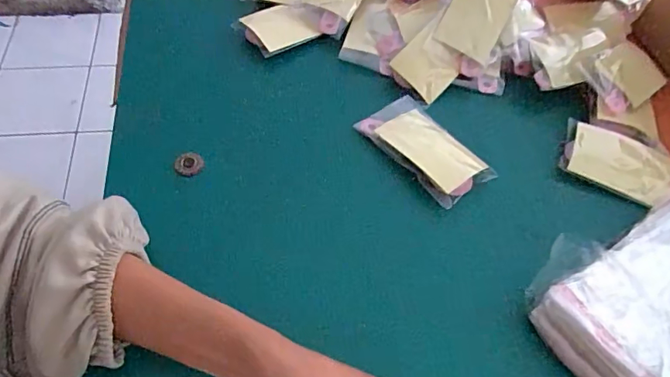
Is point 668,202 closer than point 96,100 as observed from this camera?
Yes

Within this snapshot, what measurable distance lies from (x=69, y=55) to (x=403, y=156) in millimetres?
1609

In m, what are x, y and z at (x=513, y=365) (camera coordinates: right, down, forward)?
(0.138, 0.138, 0.386)

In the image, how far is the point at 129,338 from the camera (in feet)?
0.947

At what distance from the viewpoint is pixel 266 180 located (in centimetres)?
52.1

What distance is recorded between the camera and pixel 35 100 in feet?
5.108

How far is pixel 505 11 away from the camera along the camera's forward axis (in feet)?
1.631

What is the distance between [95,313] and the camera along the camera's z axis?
27.8cm

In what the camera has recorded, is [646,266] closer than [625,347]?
No

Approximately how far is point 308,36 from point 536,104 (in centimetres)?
24.7

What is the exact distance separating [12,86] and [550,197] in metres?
1.774

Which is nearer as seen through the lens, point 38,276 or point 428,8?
point 38,276

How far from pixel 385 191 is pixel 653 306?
21.5 cm

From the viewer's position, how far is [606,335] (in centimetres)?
33.9

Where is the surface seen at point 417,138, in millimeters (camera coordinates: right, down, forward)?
(75, -47, 449)

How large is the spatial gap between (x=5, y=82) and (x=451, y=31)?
1.676 metres

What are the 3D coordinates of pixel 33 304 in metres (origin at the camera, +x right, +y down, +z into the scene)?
(-0.186, 0.072, 0.273)

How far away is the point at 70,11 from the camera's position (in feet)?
5.527

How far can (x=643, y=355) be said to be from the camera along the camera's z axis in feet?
1.110

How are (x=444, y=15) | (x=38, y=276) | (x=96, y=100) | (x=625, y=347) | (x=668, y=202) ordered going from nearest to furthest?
(x=38, y=276), (x=625, y=347), (x=668, y=202), (x=444, y=15), (x=96, y=100)

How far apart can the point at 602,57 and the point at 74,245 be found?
0.512 m

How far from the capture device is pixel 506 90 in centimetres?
51.4

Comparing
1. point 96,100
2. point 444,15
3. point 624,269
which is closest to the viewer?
point 624,269
